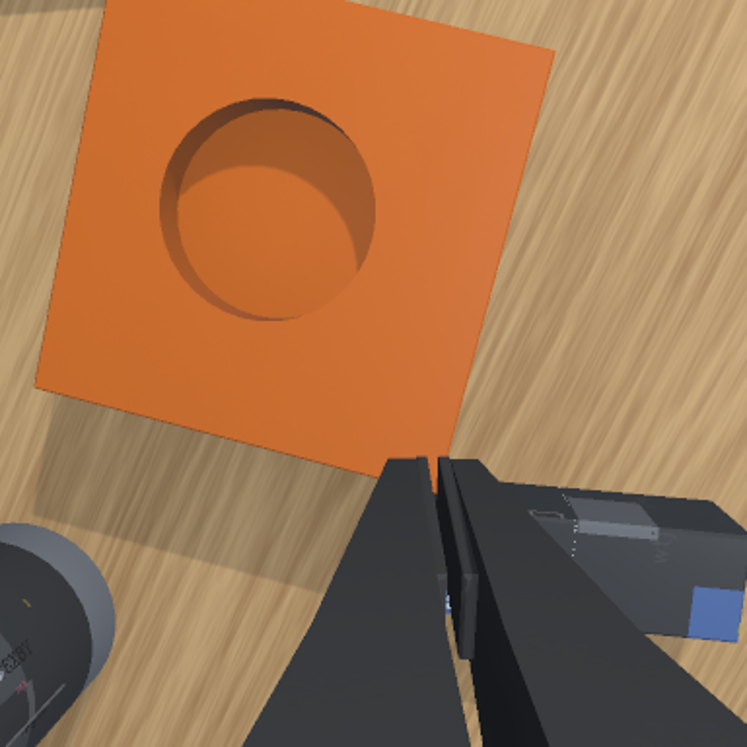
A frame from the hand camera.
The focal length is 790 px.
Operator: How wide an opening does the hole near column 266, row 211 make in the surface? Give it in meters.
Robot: 0.048 m.
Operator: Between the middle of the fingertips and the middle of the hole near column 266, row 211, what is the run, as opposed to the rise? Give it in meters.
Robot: 0.060 m.
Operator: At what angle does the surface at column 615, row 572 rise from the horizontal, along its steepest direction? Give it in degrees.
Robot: 0°.
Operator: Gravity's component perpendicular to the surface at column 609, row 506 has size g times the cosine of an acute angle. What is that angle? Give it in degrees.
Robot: 90°.
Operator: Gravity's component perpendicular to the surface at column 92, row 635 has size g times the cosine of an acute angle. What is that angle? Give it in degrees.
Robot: 89°.
